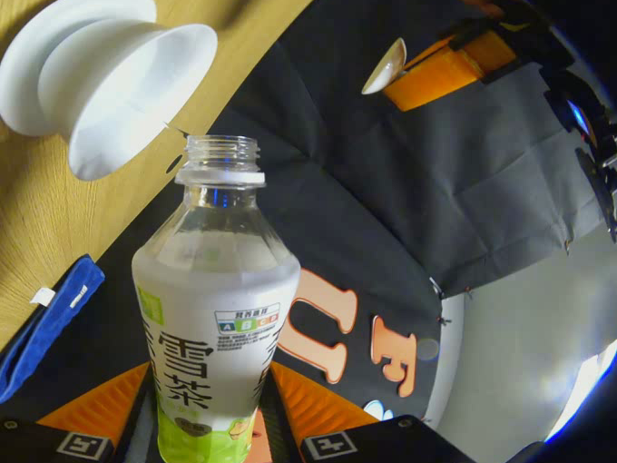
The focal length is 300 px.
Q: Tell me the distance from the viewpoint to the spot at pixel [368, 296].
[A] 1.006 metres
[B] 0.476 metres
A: [A]
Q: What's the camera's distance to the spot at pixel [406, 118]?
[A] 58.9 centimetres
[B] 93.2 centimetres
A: [B]
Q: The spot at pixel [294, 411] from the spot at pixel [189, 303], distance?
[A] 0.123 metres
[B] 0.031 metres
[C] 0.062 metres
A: [C]
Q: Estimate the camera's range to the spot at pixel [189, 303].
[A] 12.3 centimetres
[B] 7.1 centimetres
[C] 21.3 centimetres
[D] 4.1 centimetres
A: [B]
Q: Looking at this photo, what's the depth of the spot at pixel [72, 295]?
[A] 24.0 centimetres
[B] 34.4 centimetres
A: [B]
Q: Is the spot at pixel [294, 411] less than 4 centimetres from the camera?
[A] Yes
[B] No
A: [B]
